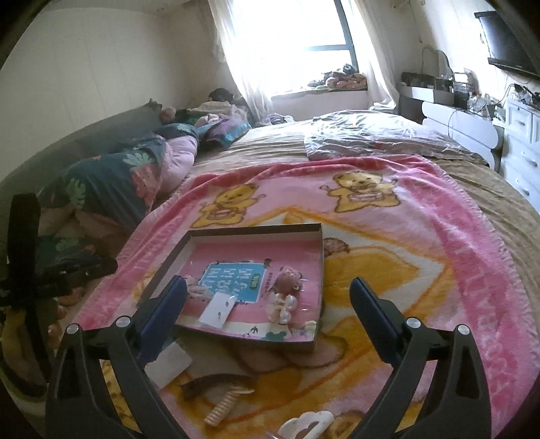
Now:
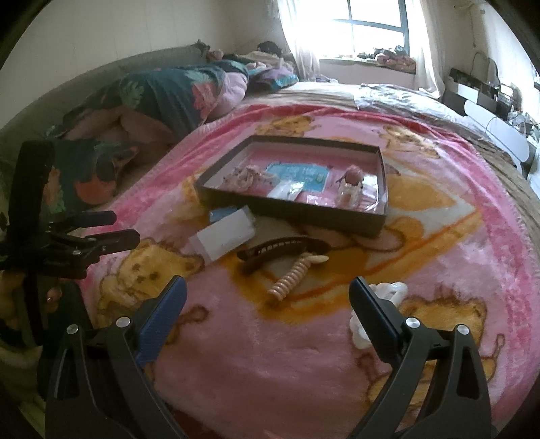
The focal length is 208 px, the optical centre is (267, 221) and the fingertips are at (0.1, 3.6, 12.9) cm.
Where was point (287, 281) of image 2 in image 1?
[218, 412]
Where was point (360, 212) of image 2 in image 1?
[286, 341]
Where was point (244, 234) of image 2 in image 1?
[182, 364]
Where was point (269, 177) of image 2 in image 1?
[201, 294]
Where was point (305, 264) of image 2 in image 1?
[234, 396]
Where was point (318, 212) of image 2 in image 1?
[246, 341]
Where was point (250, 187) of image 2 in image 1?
[186, 306]
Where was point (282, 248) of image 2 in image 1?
[213, 381]
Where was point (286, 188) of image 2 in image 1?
[217, 307]
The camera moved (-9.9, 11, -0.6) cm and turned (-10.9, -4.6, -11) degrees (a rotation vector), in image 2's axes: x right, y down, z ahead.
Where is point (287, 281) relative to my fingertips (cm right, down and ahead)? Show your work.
Same point in image 1: (218, 412)
Lens distortion: too large to triangulate
Estimated depth: about 20.6 cm
Right of the camera: about 2.0 cm
Down from the camera: about 6.1 cm
From the fingertips = (right, down, depth) - fingertips = (2.0, 6.1, 20.6) - (0.1, 3.6, 12.9) = (1.9, 2.5, 7.7) cm
If I closed now, would that point be between the fingertips? no
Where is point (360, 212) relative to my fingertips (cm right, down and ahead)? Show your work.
Same point in image 1: (286, 341)
Lens distortion: too large to triangulate
Estimated depth: about 23.6 cm
Right of the camera: about 11.3 cm
Down from the camera: about -1.1 cm
From the fingertips = (right, down, depth) - fingertips = (11.3, -1.1, 23.6) - (0.1, 3.6, 12.9) = (11.2, -4.7, 10.7) cm
If I closed now, would that point be between the fingertips? no
